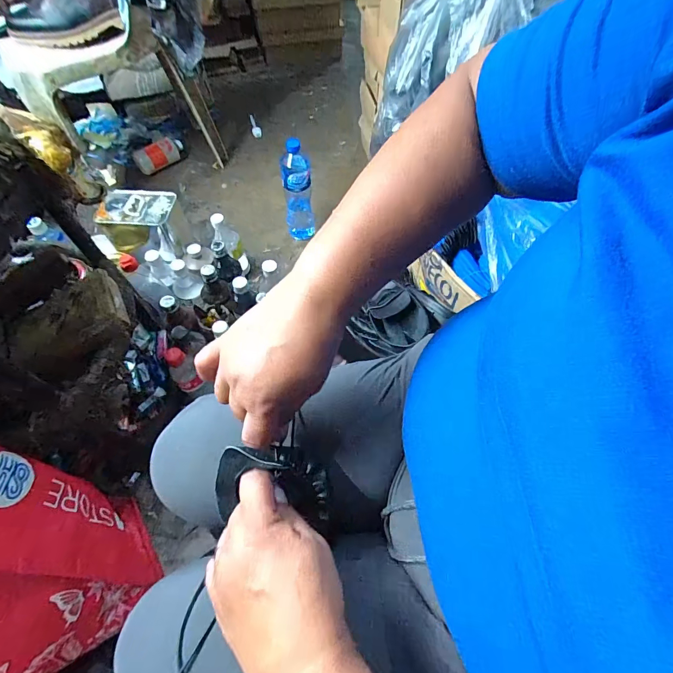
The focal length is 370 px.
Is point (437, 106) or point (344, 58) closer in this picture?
point (437, 106)

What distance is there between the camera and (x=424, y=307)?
0.730 meters

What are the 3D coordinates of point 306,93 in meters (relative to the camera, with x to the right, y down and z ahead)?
(-0.122, -0.999, 1.512)

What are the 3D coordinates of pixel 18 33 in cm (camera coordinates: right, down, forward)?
(-72.7, -69.2, 84.1)

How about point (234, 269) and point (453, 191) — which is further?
point (234, 269)

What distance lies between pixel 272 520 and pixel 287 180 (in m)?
0.825

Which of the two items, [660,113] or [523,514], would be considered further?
[523,514]

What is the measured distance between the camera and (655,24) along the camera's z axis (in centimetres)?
15.0

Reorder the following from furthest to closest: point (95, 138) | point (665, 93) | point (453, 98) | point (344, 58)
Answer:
point (344, 58) > point (95, 138) > point (453, 98) > point (665, 93)

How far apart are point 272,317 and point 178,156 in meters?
1.182

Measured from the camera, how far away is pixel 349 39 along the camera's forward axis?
1551 millimetres

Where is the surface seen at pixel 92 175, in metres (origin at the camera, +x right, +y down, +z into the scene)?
(-0.304, -0.201, 0.460)

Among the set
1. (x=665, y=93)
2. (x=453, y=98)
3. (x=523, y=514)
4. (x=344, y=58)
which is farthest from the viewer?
(x=344, y=58)

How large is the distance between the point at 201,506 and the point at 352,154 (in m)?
1.246

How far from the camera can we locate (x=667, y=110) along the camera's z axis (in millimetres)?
141

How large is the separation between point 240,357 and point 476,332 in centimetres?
16.9

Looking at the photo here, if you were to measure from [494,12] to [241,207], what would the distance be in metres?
0.772

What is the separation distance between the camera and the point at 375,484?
12.78 inches

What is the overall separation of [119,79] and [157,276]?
933 millimetres

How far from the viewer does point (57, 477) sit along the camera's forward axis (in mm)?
508

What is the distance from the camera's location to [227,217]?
1100mm

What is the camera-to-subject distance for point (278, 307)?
0.929 ft

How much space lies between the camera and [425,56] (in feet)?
1.913
